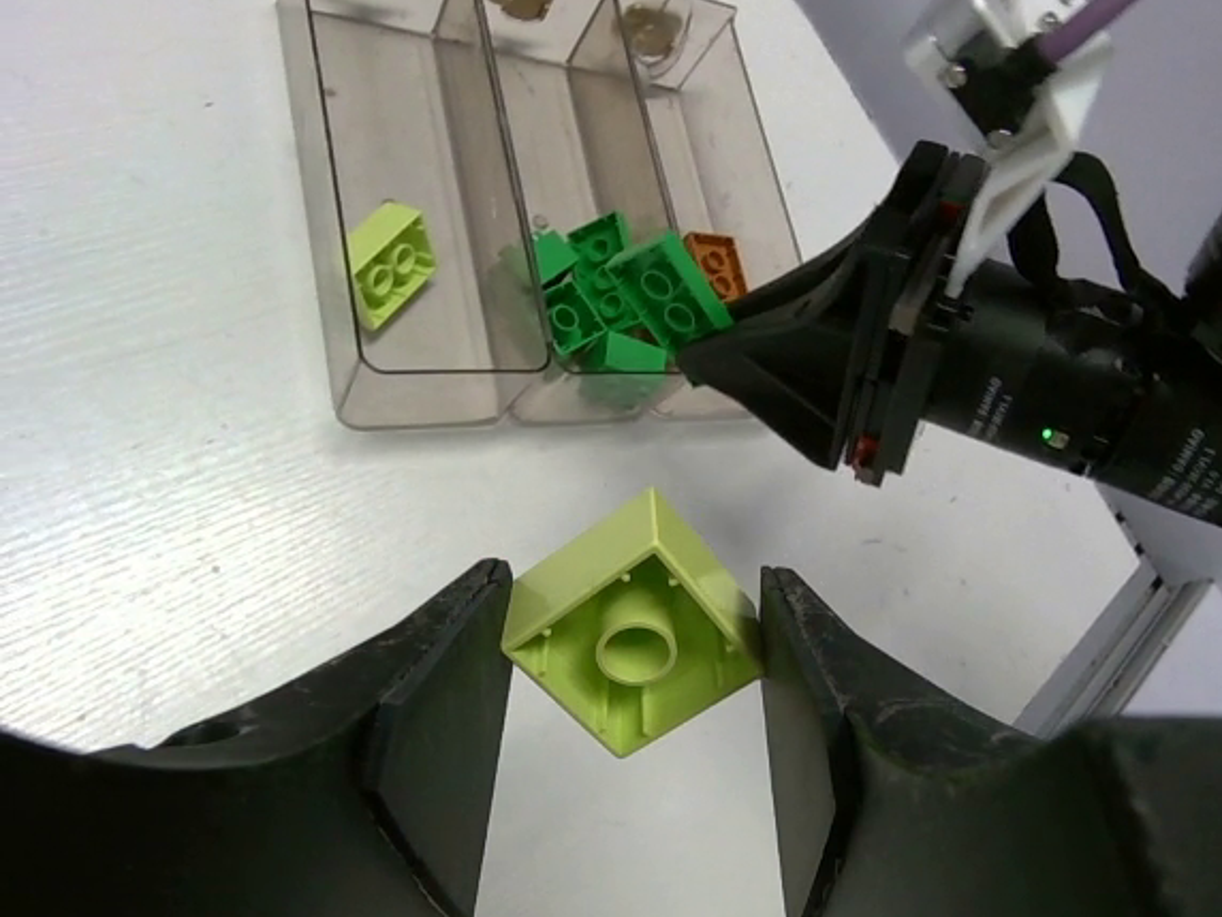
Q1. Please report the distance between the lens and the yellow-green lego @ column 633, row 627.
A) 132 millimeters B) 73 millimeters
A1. A

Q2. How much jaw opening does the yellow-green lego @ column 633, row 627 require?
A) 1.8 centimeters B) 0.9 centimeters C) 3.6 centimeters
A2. C

